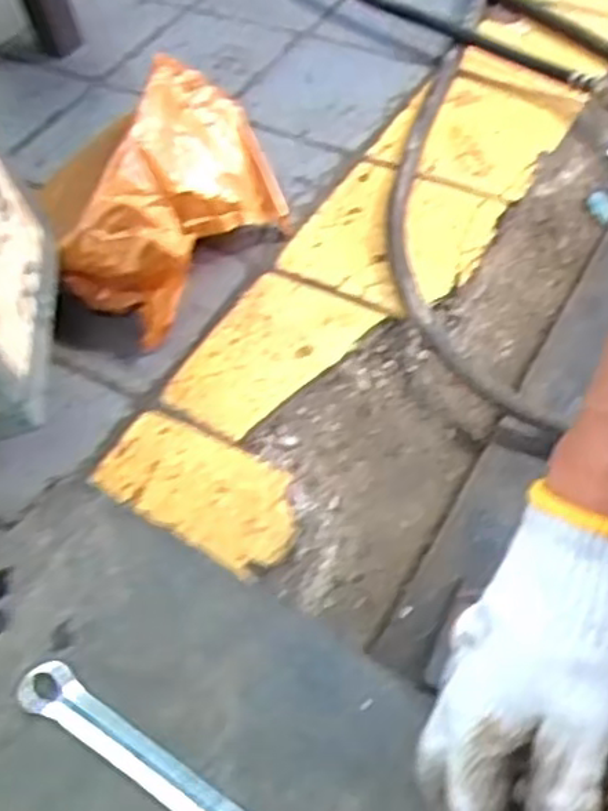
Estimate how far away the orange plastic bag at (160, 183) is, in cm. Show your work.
Edge pixels: (190, 67), (61, 310)
True span ≈ 20.9 cm
Span in pixels = √((190 − 61)² + (310 − 67)²) = 275 px
Focal length ≈ 840 px
Depth = focal length × true span ÷ span in pixels = 840 × 20.9 ÷ 275 = 63.8 cm
